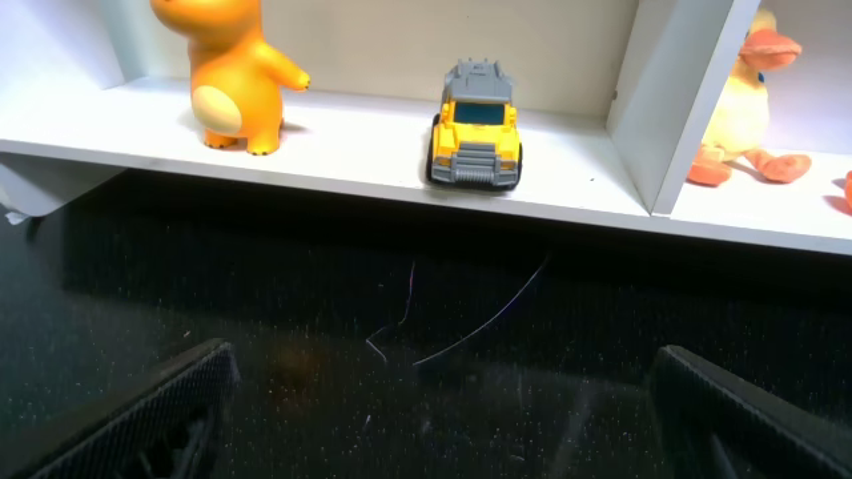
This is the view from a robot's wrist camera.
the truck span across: 0.054 m
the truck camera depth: 0.274 m
